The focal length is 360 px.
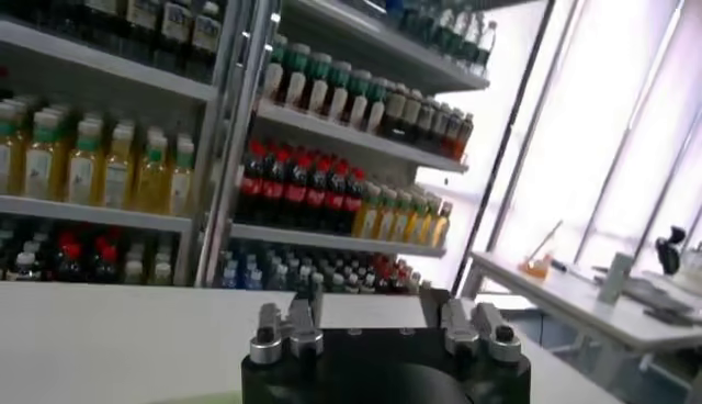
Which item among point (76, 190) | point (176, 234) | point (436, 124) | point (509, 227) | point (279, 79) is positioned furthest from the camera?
point (509, 227)

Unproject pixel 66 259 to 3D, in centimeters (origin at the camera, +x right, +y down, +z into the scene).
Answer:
(-71.3, 13.4, 88.2)

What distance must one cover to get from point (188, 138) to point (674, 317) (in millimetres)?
1627

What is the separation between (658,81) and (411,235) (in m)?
3.069

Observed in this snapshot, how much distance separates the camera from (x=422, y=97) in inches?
51.34

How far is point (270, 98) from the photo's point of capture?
105.1cm

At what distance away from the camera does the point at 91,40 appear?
32.64 inches

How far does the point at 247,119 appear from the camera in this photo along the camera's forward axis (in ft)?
2.886

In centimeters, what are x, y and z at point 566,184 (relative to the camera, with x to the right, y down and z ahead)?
(174.1, -16.7, 293.3)

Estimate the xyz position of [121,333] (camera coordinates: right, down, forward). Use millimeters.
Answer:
(-252, 138, 386)

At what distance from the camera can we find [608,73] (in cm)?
277.0

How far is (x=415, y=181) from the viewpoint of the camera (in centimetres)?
177.2

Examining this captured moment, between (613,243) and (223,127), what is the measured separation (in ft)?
12.546

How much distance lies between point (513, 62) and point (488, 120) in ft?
1.296

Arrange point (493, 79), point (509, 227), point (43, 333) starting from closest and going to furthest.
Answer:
point (43, 333), point (493, 79), point (509, 227)

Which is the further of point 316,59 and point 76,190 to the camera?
point 316,59

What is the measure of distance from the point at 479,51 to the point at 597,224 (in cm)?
262.2

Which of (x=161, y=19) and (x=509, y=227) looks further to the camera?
(x=509, y=227)

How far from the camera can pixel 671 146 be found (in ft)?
10.935

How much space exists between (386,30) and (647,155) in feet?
10.778

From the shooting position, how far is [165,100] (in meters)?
1.177

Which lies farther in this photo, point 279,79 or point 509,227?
point 509,227

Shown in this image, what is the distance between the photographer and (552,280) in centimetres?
127.8
